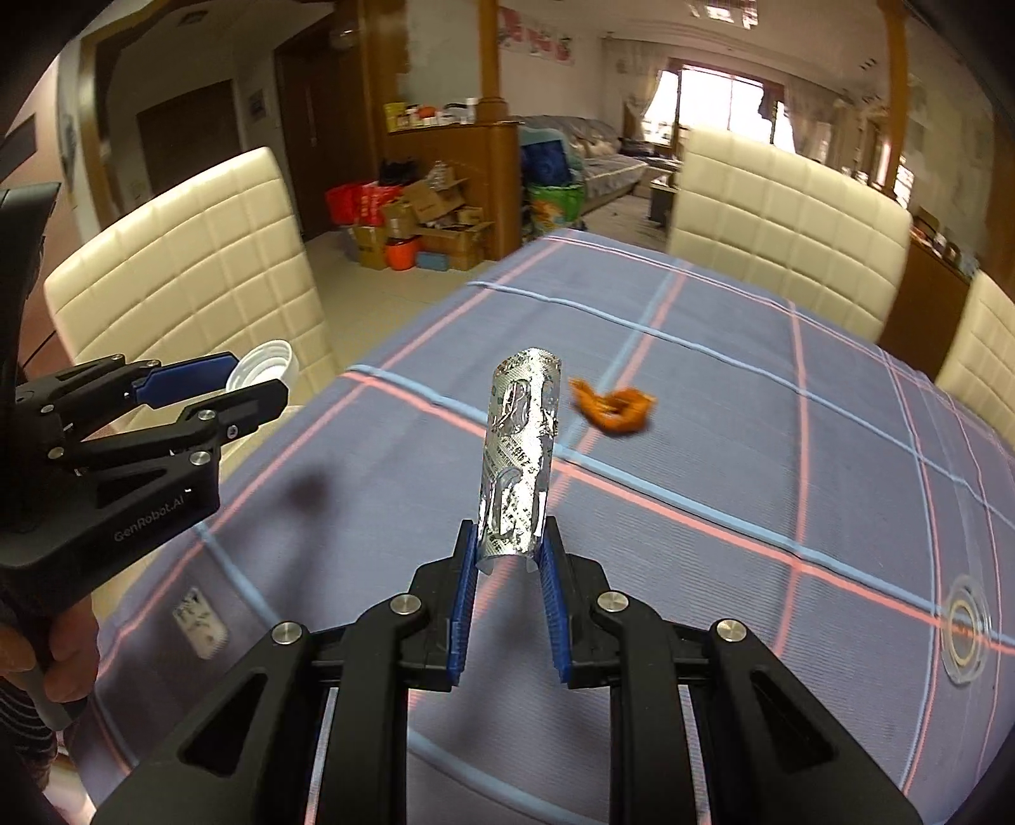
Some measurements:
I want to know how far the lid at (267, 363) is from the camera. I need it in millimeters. Approximately 167 mm.
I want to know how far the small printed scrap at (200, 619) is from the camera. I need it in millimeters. Approximately 149 mm.
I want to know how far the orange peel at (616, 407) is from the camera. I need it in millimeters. Approximately 242 mm.
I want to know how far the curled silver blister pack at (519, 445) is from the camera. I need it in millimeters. Approximately 115 mm.
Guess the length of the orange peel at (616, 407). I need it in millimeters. 48 mm or so.
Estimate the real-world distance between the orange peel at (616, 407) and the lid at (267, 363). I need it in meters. About 0.20 m apart.
